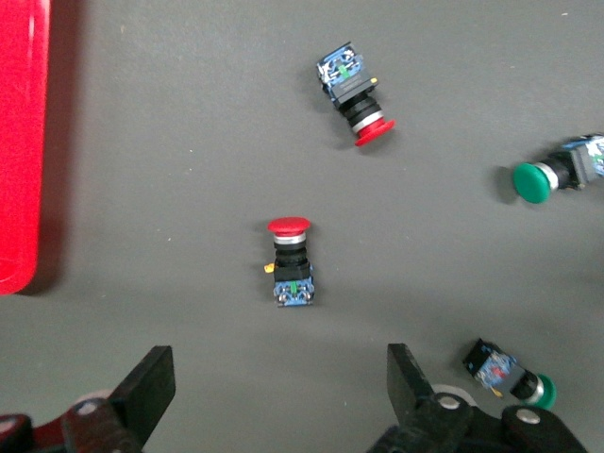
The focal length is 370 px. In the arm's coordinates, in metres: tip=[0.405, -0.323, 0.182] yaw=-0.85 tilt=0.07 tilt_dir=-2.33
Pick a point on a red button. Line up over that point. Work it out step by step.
Red button: pixel (290, 260)
Where the gripper would land: (292, 272)
Gap right in the picture: about -0.001 m
Gap up in the picture: about 0.011 m
Picture right, in the arm's axes = (cos(yaw), sin(yaw)) = (cos(-0.85), sin(-0.85)) = (0.660, -0.751)
Picture up, in the arm's axes = (-sin(yaw), cos(yaw)) = (0.751, 0.660)
Move = gap right * picture right + gap up * picture up = -0.001 * (0.660, -0.751) + 0.011 * (0.751, 0.660) = (0.008, 0.008) m
New position = tip + move = (0.405, -0.323) + (0.008, 0.008) = (0.413, -0.315) m
Distance to move = sqrt(0.008^2 + 0.008^2) = 0.011 m
Lined up to begin with (within 0.02 m)? 0.011 < 0.02, so yes
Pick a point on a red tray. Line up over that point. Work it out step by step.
Red tray: pixel (20, 142)
Where the gripper would land: (292, 272)
Gap right in the picture: about -0.242 m
Gap up in the picture: about 0.119 m
Picture right, in the arm's axes = (cos(yaw), sin(yaw)) = (cos(-0.85), sin(-0.85)) = (0.660, -0.751)
Picture up, in the arm's axes = (-sin(yaw), cos(yaw)) = (0.751, 0.660)
Move = gap right * picture right + gap up * picture up = -0.242 * (0.660, -0.751) + 0.119 * (0.751, 0.660) = (-0.070, 0.260) m
New position = tip + move = (0.405, -0.323) + (-0.070, 0.260) = (0.335, -0.063) m
Distance to move = sqrt((-0.070)^2 + 0.260^2) = 0.269 m
Lined up to begin with (within 0.02 m)? 0.269 >= 0.02, so no
